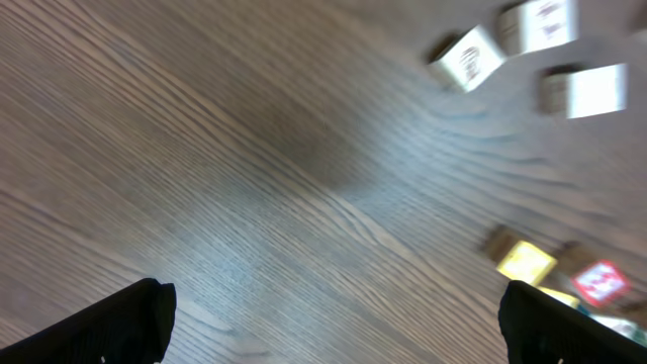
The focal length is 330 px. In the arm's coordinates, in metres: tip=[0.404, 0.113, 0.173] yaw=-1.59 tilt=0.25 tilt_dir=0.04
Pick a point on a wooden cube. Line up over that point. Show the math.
Wooden cube: pixel (463, 66)
Spot straight below the gripper: (326, 180)
Offset right in the image ≈ 0.088 m
Offset up in the image ≈ 0.085 m
Image right, in the arm's axes = (cos(yaw), sin(yaw)) = (cos(-1.59), sin(-1.59)) = (-0.019, -1.000)
Image up, in the arm's axes = (-sin(yaw), cos(yaw)) = (1.000, -0.019)
Move = offset right * image right + offset up * image up = 0.088 * (-0.019, -1.000) + 0.085 * (1.000, -0.019) = (0.083, -0.090) m
Target = tip + move = (0.404, 0.113) + (0.083, -0.090) = (0.487, 0.023) m
Distance to move = sqrt(0.083^2 + (-0.090)^2) = 0.122 m
Lined up before the move (within 0.02 m)? 0.122 >= 0.02, so no
